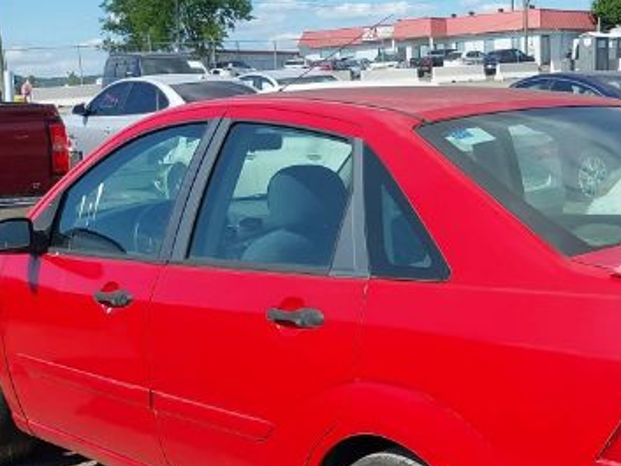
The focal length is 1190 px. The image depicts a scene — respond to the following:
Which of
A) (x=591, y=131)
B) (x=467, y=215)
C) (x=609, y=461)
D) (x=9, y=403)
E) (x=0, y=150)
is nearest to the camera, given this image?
(x=609, y=461)

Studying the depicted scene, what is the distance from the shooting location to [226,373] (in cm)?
378

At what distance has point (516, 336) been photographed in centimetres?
286

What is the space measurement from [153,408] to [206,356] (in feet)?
1.48

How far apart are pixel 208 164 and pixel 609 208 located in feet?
4.81

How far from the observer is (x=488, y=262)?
10.0 feet

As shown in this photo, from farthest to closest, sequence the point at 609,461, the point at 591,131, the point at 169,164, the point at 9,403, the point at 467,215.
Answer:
the point at 9,403
the point at 169,164
the point at 591,131
the point at 467,215
the point at 609,461

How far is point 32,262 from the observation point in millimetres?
4969

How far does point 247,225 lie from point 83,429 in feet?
4.29

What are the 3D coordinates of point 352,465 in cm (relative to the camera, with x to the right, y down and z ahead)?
(12, 66, 336)

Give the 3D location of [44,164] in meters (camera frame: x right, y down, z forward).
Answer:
(-2.09, -0.54, 9.86)

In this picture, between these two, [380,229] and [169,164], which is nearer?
[380,229]

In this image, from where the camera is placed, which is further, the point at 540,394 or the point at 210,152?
the point at 210,152

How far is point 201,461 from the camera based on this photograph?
13.2 ft

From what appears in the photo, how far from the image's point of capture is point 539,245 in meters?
3.00

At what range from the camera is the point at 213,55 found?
172ft

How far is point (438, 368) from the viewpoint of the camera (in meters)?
3.02

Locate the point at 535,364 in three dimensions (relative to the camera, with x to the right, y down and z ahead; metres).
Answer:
(0.53, 0.31, 2.79)

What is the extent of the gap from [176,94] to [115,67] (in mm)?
12591

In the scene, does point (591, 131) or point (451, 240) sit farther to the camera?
point (591, 131)

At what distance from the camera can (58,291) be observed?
15.5 ft

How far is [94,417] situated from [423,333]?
1.94 meters

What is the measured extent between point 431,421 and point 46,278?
2260 mm
